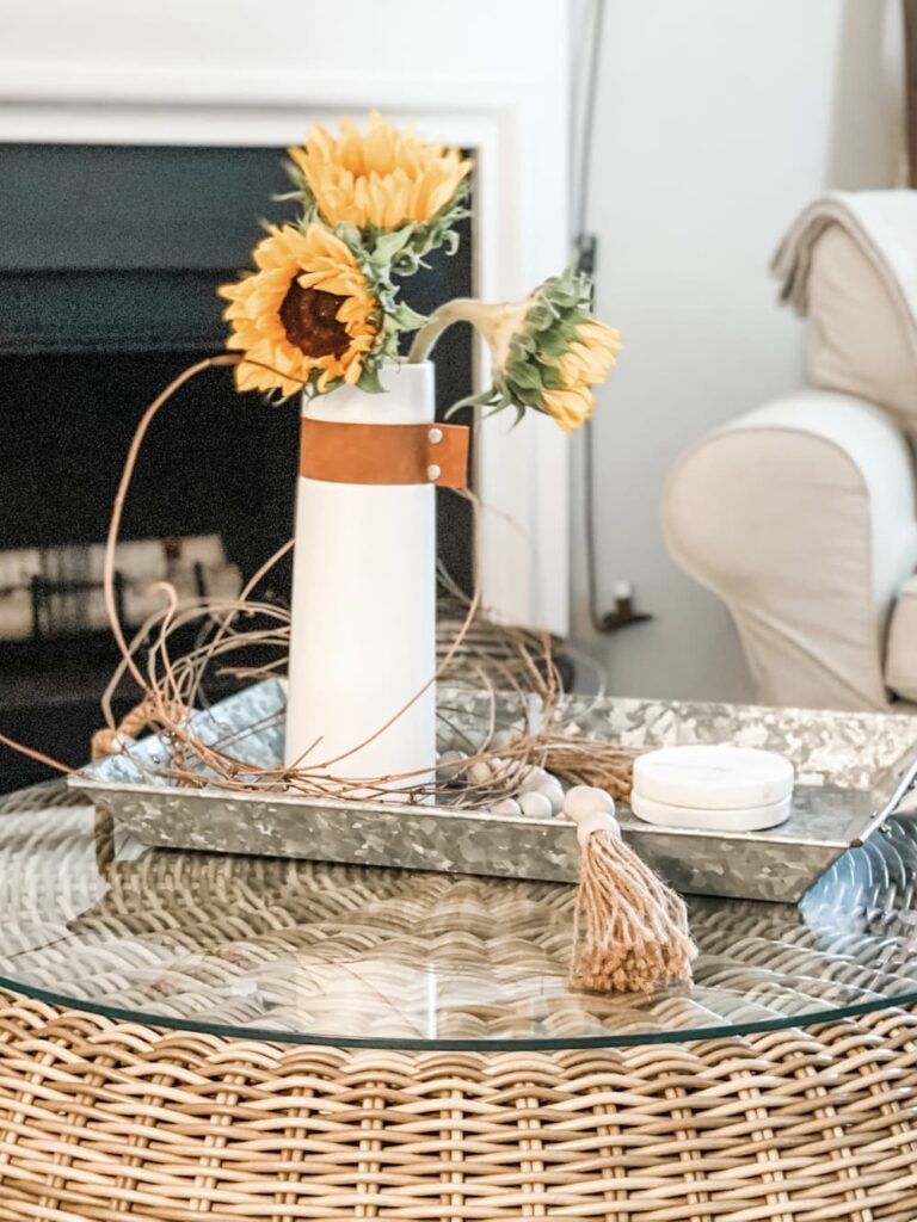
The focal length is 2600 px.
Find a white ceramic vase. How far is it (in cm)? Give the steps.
Location: (365, 604)
Edge pixels: (358, 779), (385, 369)
Apparent span = sqrt((385 - 358)^2 + (779 - 369)^2) = 411 px
Physical span ≈ 26.5 cm
Depth = focal length * physical span / apparent span = 2600 * 26.5 / 411 = 167.6 cm
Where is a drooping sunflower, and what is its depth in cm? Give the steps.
Location: (539, 350)
Edge pixels: (425, 325), (614, 364)
Apparent span = sqrt((614 - 425)^2 + (364 - 325)^2) = 193 px
Physical span ≈ 12.1 cm
Depth = focal length * physical span / apparent span = 2600 * 12.1 / 193 = 163.0 cm
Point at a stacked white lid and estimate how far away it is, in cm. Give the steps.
Location: (712, 787)
Edge pixels: (633, 785), (792, 790)
Apparent span = sqrt((792 - 633)^2 + (790 - 785)^2) = 159 px
Physical span ≈ 9.7 cm
Depth = focal length * physical span / apparent span = 2600 * 9.7 / 159 = 158.6 cm
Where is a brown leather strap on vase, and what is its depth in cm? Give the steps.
Location: (385, 454)
Edge pixels: (300, 450), (467, 456)
Apparent span = sqrt((467 - 300)^2 + (456 - 450)^2) = 167 px
Physical span ≈ 10.8 cm
Depth = focal length * physical span / apparent span = 2600 * 10.8 / 167 = 168.1 cm
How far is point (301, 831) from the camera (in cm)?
162.3
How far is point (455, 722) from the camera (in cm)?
187.4
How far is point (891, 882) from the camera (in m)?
1.583
